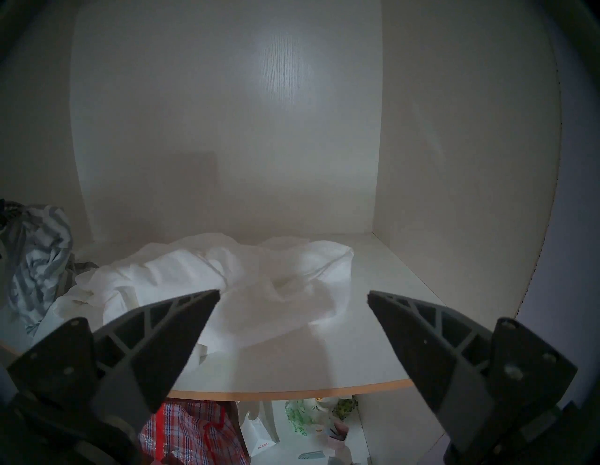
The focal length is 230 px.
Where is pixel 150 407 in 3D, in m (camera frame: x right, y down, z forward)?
(-0.046, 0.056, 0.058)

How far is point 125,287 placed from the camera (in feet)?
0.732

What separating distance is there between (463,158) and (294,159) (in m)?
0.428

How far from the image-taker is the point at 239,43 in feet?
1.742

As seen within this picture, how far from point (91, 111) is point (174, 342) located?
33.37 inches

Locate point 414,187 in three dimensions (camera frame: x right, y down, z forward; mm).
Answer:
(257, -92, 483)

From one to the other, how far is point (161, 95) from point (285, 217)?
49.6cm

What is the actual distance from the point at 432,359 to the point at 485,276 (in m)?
0.326

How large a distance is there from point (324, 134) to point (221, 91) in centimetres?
30.4

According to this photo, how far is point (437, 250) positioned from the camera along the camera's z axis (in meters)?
0.411

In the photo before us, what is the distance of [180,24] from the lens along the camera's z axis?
49.8 cm

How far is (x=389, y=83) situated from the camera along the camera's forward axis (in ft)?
1.792

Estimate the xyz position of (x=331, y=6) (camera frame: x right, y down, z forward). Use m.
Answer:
(0.093, -0.588, 0.502)

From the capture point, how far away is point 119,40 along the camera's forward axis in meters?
0.489

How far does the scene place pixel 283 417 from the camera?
88.3 centimetres

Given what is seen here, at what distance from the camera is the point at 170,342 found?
72 millimetres

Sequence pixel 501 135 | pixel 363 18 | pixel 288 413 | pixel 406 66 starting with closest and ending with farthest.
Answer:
1. pixel 501 135
2. pixel 406 66
3. pixel 363 18
4. pixel 288 413

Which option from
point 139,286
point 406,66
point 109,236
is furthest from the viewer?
point 109,236

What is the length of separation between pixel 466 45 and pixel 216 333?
0.539m

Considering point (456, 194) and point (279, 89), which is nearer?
point (456, 194)

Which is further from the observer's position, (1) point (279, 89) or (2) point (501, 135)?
(1) point (279, 89)

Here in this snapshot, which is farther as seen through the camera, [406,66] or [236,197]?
[236,197]

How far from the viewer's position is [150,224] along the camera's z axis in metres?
0.695
